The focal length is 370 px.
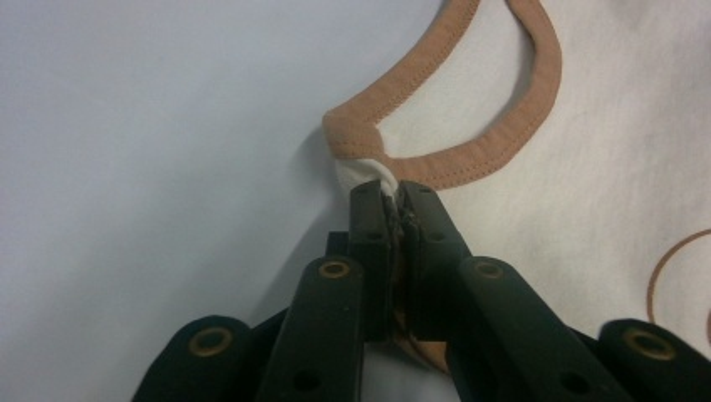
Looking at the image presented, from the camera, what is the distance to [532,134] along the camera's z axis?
122 mm

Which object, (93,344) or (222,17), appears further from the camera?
(222,17)

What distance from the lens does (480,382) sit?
62mm

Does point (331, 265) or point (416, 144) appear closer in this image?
point (331, 265)

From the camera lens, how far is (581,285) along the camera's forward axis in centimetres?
10.6

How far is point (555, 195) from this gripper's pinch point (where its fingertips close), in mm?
55

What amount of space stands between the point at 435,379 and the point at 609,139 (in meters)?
0.10

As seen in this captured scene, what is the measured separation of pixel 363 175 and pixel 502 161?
51 mm

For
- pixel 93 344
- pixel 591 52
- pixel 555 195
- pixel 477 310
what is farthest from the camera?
pixel 591 52

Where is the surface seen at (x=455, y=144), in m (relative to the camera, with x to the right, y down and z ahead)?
(0.033, -0.019, 0.120)

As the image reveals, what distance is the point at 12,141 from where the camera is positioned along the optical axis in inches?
4.41

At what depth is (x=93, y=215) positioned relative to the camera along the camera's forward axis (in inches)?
4.15

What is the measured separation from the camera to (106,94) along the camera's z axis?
0.392ft

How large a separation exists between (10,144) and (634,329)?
166 millimetres

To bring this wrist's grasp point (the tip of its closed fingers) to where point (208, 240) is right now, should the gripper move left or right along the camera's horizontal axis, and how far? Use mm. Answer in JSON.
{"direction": "left", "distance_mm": 52}

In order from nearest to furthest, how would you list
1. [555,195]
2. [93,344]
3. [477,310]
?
[477,310] < [93,344] < [555,195]

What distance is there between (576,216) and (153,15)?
0.16 m

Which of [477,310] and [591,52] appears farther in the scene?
[591,52]

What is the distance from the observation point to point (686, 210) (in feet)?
0.38

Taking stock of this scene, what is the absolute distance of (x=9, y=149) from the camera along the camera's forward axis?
111 mm

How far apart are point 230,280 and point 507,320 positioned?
0.07m

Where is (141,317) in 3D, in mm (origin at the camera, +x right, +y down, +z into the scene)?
(-57, 31, 97)

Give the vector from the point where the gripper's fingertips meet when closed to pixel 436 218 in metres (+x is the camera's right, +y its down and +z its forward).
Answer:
(0.009, -0.004, -0.030)

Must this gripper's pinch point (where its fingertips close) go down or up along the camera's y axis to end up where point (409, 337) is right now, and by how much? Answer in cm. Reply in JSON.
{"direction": "down", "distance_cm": 2.3}

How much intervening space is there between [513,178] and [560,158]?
0.062 feet

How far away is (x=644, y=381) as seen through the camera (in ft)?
0.17

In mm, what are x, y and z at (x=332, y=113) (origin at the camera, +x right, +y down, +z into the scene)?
(-7, -29, 119)
